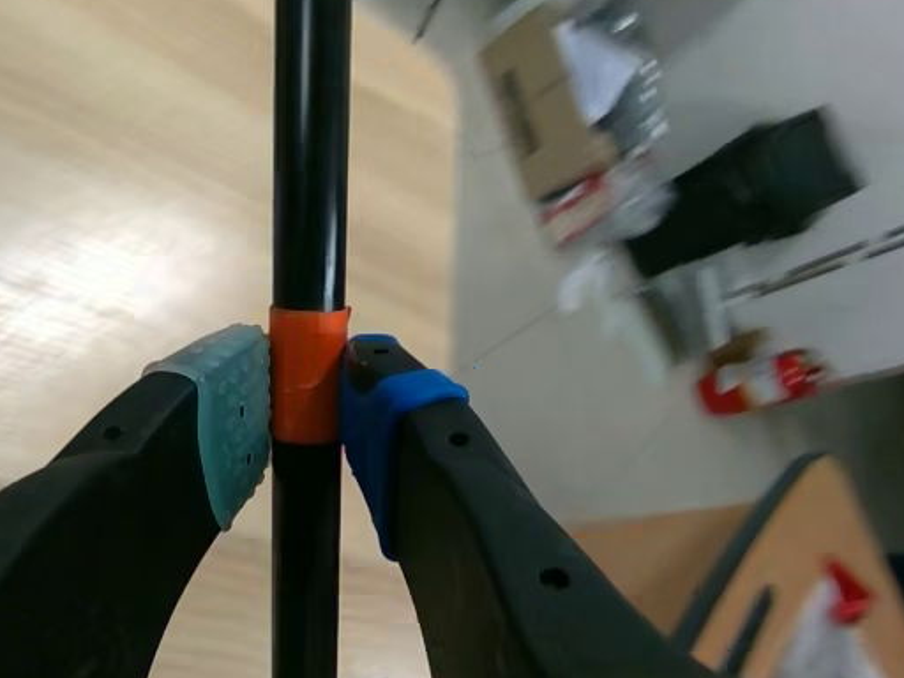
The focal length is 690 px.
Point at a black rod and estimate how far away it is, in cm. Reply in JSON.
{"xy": [309, 145], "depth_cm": 11.2}
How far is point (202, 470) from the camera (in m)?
0.100
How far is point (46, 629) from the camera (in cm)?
6.8
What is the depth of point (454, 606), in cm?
7.8
